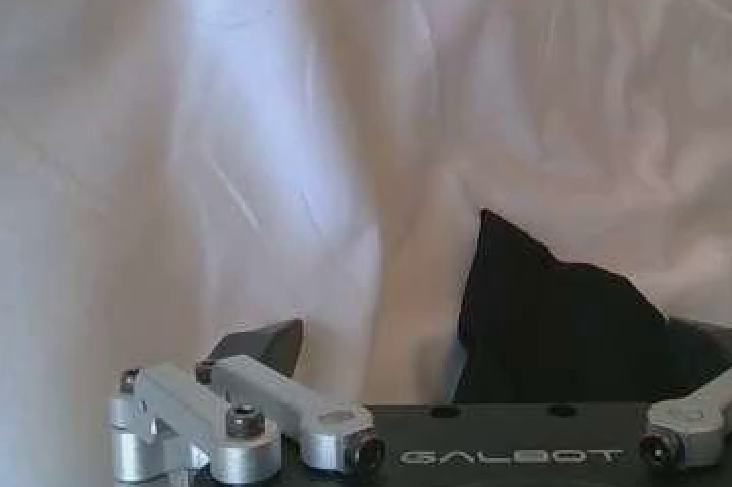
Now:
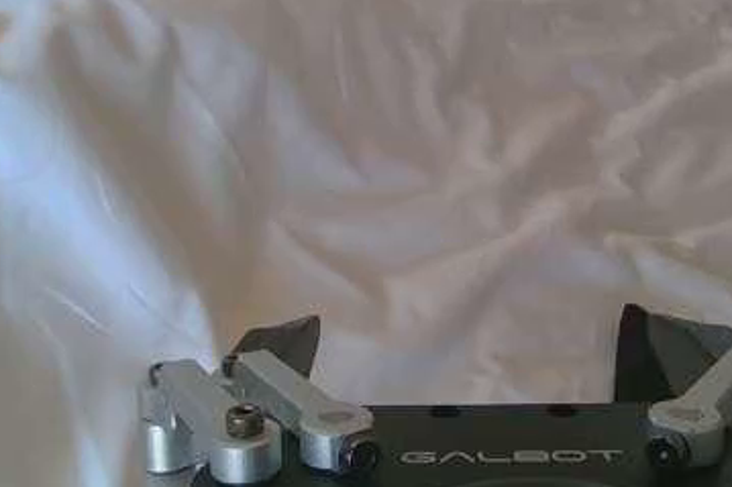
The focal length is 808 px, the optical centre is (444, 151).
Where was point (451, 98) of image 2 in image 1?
[636, 93]
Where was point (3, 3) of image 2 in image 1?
out of view
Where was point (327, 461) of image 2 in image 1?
moved
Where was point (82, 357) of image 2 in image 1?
[235, 266]
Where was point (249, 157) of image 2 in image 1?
[447, 88]
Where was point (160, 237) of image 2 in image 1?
[352, 152]
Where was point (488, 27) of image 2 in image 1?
[681, 27]
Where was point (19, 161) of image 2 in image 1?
[231, 6]
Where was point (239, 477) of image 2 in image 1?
on the gripper
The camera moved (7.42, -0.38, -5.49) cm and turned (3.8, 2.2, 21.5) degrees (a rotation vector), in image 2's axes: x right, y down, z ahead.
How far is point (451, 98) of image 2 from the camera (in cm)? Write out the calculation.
Match in image 1: (636, 93)
Lens distortion: small
With the camera's turn undone = (636, 93) rotated by (-3.8, -2.2, -21.5) degrees = (579, 86)
Shift in x = 579 - 451 = 128 px
Pixels from centre = 579 - 444 = 135 px
Depth = (focal length · move right - pixels from centre · move ahead) / shift = (808 · 7.42 - 135 · (-5.49)) / 128 = (5995.36 - (-741.15)) / 128 = 6736.51 / 128 = 52.6 cm
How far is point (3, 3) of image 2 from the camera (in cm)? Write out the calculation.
Match in image 1: out of view, so can't triangulate
Depth by eye ≈ 35.9 cm
